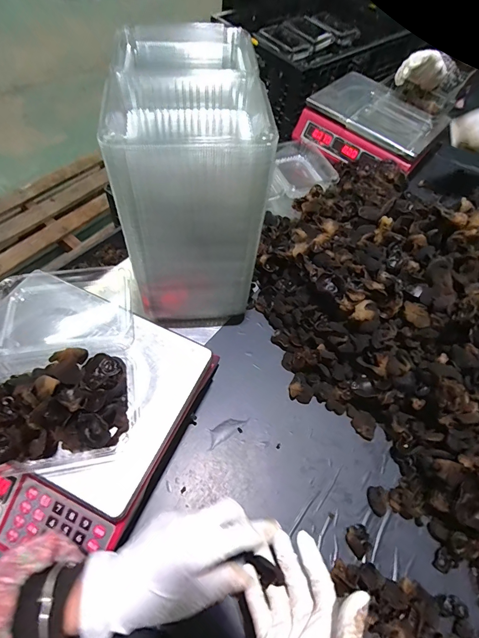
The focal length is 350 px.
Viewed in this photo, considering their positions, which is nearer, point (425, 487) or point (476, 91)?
point (425, 487)

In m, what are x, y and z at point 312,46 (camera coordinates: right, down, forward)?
(0.242, -0.908, 1.157)

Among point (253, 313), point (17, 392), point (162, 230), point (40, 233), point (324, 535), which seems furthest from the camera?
point (40, 233)

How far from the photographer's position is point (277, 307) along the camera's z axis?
60.5 cm

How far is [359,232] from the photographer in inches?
23.38

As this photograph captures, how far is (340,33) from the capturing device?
1215 millimetres

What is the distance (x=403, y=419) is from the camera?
1.652ft

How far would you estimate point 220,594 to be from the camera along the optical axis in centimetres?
29.6

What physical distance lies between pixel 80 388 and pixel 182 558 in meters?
0.198

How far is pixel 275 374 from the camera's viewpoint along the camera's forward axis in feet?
1.887

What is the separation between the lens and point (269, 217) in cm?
70.4

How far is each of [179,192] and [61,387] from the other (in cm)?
24.9

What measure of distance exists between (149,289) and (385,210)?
417 millimetres

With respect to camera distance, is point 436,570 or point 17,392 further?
point 436,570

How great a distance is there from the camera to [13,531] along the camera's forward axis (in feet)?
1.301

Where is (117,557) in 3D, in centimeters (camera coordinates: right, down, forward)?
(-10.8, 21.0, 30.6)

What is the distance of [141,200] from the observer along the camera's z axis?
1.239 feet

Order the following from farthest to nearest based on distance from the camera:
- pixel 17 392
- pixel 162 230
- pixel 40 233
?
pixel 40 233 → pixel 162 230 → pixel 17 392

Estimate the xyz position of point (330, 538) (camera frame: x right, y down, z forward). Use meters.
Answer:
(0.122, 0.293, 0.463)

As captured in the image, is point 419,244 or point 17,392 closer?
point 17,392

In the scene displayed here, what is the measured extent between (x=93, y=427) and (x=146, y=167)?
271mm

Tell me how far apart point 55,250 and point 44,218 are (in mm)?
144

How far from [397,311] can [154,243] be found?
346 millimetres
